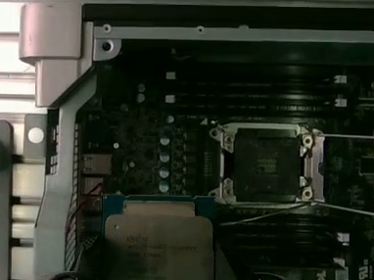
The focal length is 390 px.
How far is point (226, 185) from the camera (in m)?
0.35
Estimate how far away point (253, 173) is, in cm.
34.6
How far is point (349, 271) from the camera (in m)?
0.34
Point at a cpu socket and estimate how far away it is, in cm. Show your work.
Pixel: (259, 165)
Opposite edges: (300, 200), (306, 126)
Size in pixels = √((306 - 300)² + (200 - 126)²) = 74 px
Actual size ≈ 6.6 cm
Distance = focal length · actual size / size in pixels = 390 · 6.6 / 74 = 34.8 cm
